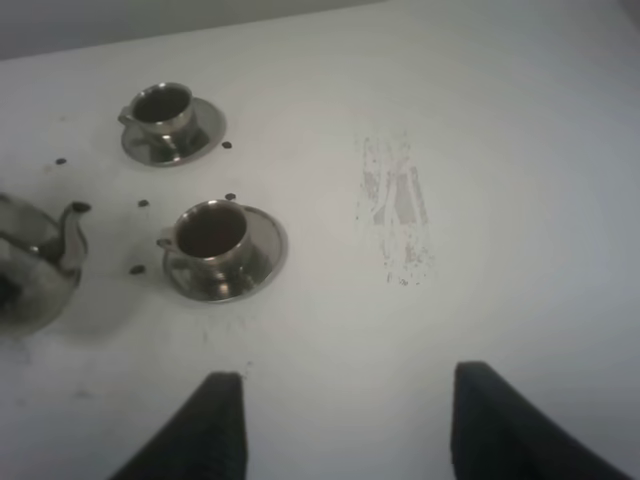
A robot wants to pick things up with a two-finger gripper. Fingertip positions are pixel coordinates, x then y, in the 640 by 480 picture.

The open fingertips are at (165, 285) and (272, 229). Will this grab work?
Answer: Yes

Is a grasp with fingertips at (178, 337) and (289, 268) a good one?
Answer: No

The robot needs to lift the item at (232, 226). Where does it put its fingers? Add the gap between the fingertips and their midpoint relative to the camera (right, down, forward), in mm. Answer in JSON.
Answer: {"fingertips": [[162, 278], [269, 234]], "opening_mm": 86, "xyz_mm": [-76, 9, 454]}

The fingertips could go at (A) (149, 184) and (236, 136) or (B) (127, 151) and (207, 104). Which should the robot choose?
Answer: B

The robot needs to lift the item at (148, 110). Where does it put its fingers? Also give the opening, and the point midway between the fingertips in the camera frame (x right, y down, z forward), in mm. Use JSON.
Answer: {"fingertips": [[125, 151], [216, 119]], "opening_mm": 87, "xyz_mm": [-135, -100, 558]}

